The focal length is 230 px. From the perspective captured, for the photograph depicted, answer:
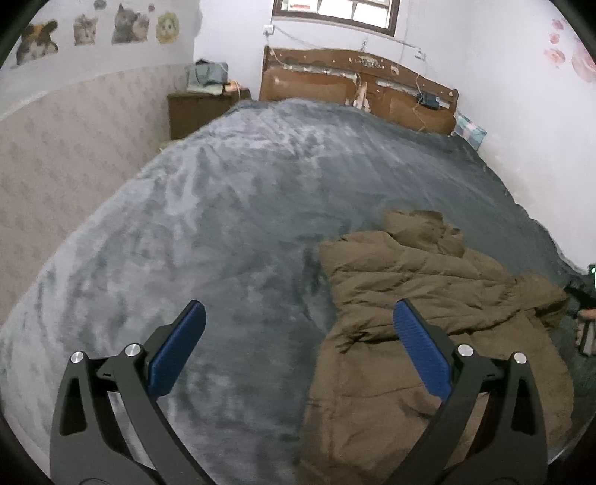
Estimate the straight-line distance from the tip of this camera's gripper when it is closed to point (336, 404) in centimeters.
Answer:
16.0

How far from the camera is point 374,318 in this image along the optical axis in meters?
0.280

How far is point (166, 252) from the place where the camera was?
35.1cm

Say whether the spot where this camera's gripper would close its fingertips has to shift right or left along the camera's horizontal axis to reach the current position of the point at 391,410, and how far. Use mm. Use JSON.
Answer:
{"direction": "right", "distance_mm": 103}

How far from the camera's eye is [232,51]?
57.31 inches

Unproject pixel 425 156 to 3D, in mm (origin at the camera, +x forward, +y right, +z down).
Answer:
(1097, 735, -482)

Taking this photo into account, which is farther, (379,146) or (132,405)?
(379,146)

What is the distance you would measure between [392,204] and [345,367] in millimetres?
502

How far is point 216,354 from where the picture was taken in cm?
24.3

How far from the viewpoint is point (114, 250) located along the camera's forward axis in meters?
0.330

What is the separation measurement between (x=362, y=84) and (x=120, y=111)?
1.838 m

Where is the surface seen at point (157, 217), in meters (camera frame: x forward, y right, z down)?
(0.418, -0.295, -0.051)

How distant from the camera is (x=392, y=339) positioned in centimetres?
27.5

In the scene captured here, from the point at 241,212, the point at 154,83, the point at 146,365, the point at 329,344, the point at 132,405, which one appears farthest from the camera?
the point at 154,83

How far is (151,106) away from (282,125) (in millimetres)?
1112

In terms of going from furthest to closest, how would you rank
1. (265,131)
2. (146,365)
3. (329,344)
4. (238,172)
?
(265,131) → (238,172) → (329,344) → (146,365)

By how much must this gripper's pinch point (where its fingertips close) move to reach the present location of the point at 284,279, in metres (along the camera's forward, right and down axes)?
(0.229, -0.018, 0.026)

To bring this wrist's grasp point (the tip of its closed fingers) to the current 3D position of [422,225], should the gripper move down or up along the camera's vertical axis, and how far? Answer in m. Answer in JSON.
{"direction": "up", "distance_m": 0.071}

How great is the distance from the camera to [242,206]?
1.590 feet

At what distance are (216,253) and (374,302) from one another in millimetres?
263

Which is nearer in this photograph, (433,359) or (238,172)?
(433,359)

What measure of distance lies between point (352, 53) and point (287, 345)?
6.999 feet

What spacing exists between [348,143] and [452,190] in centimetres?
52.8

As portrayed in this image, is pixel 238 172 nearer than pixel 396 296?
No

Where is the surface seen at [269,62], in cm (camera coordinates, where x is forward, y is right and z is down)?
(152.0, -23.6, -153.5)

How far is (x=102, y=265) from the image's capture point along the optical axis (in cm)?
29.7

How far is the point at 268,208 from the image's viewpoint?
494 mm
